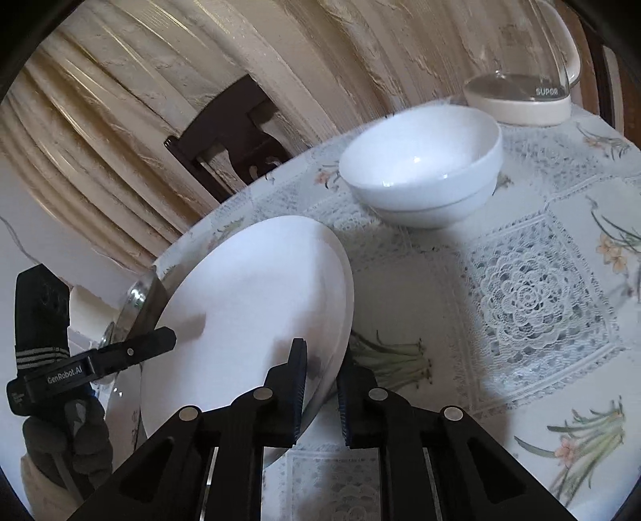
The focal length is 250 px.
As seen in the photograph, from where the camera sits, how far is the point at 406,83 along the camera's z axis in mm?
411

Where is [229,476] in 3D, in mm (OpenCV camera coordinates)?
(-22, 46, 42)

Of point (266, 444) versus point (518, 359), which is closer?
point (266, 444)

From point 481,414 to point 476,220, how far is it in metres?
0.119

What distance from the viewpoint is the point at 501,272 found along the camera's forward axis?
111 millimetres

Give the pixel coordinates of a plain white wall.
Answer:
[24, 224]

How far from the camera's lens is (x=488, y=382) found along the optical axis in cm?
8.8

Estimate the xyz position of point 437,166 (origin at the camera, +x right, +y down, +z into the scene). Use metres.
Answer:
(0.092, -0.092, 0.167)

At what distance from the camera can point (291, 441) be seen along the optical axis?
63 mm

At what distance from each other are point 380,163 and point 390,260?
0.079 meters

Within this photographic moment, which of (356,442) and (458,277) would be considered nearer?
(356,442)

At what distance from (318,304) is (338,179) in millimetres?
169

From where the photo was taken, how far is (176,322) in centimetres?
21.5

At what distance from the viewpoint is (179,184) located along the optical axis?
0.665 metres

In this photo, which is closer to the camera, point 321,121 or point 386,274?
point 386,274

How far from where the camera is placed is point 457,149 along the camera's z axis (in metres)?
0.147

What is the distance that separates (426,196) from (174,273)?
439 millimetres

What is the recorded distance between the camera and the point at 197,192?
693 mm
